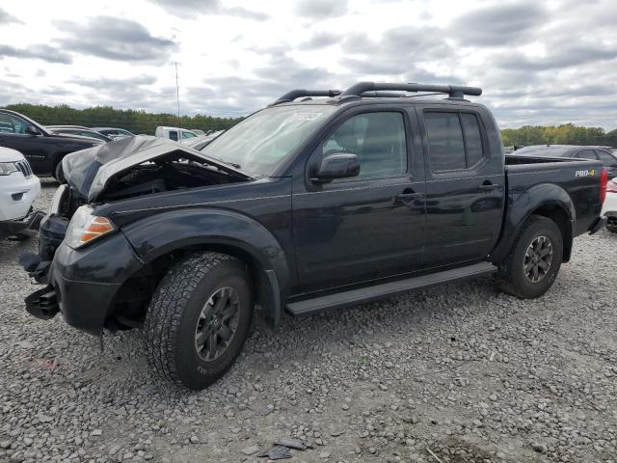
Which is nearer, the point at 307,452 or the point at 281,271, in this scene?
the point at 307,452

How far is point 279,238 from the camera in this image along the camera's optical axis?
3.12m

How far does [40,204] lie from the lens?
346 inches

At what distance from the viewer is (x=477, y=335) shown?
3877 mm

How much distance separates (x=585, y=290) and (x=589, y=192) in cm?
104

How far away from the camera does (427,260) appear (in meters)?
3.89

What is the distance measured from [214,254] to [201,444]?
1.08m

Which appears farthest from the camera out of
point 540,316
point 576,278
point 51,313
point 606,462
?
point 576,278

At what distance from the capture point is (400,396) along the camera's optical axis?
9.77 feet

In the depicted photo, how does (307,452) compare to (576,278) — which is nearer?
(307,452)

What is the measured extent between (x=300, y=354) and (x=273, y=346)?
23 centimetres

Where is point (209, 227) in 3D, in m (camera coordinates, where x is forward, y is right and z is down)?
(2.82, -0.59, -0.03)

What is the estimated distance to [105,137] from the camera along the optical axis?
15.9 metres

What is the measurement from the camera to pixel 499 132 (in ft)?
14.3

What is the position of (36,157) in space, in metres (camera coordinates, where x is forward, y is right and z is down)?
(9.88, -5.71, -1.55)

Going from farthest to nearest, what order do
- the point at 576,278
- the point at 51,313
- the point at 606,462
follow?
the point at 576,278 → the point at 51,313 → the point at 606,462

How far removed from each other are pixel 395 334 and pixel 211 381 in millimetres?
1592

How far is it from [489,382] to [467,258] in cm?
130

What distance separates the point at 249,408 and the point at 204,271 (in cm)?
87

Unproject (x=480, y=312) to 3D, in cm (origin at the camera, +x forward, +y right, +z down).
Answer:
(436, 159, 75)

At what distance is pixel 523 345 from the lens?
12.1 feet

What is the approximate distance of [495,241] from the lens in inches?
170

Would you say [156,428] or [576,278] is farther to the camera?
[576,278]
